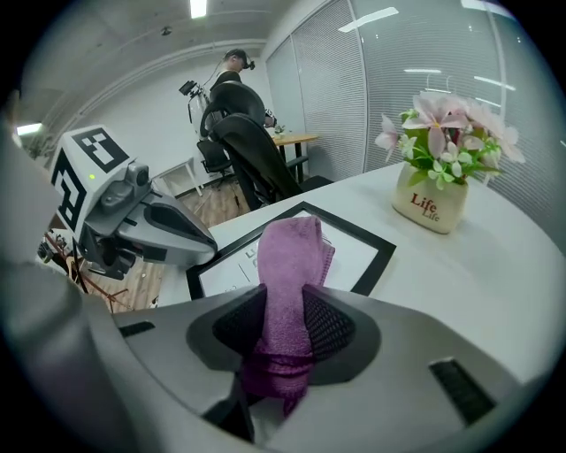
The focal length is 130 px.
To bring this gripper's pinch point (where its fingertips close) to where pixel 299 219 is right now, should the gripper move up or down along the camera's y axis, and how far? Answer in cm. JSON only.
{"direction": "up", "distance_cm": 5.6}

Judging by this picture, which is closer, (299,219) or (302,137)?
(299,219)

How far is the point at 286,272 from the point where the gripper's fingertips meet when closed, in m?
0.014

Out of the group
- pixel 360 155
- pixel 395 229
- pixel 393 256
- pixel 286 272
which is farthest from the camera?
pixel 360 155

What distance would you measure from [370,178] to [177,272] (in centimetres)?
44.0

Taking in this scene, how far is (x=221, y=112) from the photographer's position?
0.347 metres

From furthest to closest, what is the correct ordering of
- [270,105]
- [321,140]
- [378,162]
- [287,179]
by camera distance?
[270,105], [321,140], [378,162], [287,179]

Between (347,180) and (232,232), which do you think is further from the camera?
(347,180)

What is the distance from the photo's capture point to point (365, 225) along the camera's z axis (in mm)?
180

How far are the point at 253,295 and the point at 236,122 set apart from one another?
314mm

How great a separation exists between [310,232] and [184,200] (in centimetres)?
315.2

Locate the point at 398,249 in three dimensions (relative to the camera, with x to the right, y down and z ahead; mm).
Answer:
(143, 34, 137)

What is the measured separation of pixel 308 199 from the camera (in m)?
0.258

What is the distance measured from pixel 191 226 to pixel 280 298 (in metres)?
0.132

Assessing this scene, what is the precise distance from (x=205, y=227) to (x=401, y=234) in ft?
0.887

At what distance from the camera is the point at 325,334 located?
0.071 m

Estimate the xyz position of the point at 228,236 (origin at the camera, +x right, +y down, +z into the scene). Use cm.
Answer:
(-8.9, 2.2, 20.2)

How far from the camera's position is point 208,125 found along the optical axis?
1.130 ft

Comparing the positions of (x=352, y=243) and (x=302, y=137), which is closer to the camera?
(x=352, y=243)

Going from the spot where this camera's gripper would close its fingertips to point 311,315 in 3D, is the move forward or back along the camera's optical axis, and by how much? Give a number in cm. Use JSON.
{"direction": "back", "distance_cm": 1.9}

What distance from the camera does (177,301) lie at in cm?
11.7

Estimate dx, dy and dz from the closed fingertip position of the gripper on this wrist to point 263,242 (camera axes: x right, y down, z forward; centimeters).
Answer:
(-1.4, -3.3, 2.4)

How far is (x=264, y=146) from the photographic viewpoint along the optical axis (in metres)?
0.268

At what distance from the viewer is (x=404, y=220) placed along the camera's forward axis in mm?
171

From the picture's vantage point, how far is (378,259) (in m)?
0.123

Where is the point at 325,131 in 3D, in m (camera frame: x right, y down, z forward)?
(0.545, -1.244, 1.569)

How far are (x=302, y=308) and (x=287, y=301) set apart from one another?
0.047 feet
